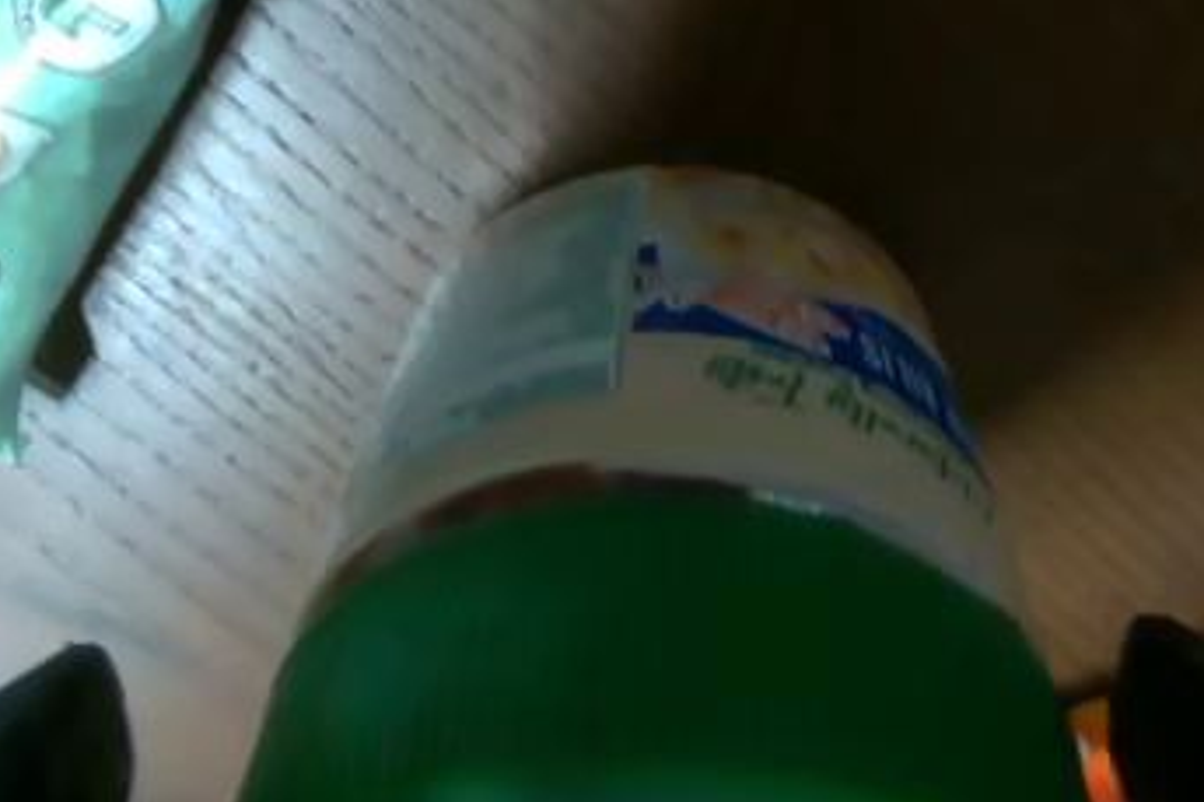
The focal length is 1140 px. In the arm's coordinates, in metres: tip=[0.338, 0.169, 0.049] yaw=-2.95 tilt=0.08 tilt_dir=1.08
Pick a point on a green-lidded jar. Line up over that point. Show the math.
Green-lidded jar: at (677, 460)
Spot straight below the gripper: (619, 362)
Offset right in the picture: about 0.006 m
Offset up in the picture: about 0.027 m (as if seen from straight overhead; perspective puts the point's pixel below the landing spot)
Picture right, in the arm's axes = (cos(yaw), sin(yaw)) = (cos(-2.95), sin(-2.95)) = (-0.982, -0.190)
Picture up, in the arm's axes = (-sin(yaw), cos(yaw)) = (0.190, -0.982)
Move = offset right * picture right + offset up * picture up = 0.006 * (-0.982, -0.190) + 0.027 * (0.190, -0.982) = (-0.001, -0.028) m
Goal = tip + move = (0.338, 0.169) + (-0.001, -0.028) = (0.337, 0.141) m
Distance to move = sqrt((-0.001)^2 + (-0.028)^2) = 0.028 m
Already lined up (within 0.02 m)? 0.028 >= 0.02, so no
